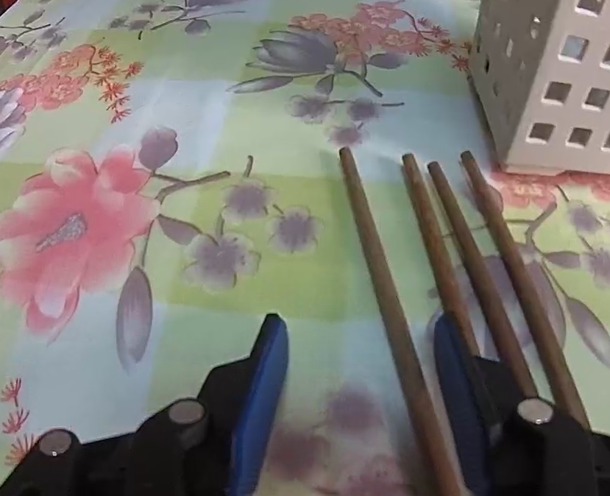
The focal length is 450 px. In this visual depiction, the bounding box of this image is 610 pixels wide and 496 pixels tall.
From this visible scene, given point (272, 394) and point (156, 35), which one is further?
point (156, 35)

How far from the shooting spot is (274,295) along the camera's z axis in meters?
0.144

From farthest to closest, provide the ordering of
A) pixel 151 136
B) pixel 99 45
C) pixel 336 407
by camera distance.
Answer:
1. pixel 99 45
2. pixel 151 136
3. pixel 336 407

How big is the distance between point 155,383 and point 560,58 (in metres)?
0.161

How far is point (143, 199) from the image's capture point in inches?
6.56

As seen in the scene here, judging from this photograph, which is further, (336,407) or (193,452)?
(336,407)

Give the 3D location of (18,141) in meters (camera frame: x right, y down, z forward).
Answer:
(-0.146, -0.049, 0.190)

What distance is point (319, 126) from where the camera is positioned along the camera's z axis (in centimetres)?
18.6

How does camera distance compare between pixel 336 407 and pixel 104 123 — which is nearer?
pixel 336 407

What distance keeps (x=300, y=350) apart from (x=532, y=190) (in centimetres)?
11.1

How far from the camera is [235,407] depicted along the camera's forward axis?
8.5 centimetres

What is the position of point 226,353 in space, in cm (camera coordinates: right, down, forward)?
(-2.4, 3.2, 13.4)

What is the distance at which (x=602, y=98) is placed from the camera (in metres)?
0.128

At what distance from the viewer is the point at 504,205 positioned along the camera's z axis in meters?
0.162

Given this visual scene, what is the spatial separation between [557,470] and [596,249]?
120 millimetres

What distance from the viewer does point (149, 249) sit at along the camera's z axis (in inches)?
6.09

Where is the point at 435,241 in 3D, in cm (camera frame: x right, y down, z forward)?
(4.4, -0.2, 14.8)

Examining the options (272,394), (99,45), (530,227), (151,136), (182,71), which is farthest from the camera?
(99,45)

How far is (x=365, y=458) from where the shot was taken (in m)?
0.116

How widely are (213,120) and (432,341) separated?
129 mm

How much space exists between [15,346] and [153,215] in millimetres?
72

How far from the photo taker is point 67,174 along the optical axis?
17.6 centimetres

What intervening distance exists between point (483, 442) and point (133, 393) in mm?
100
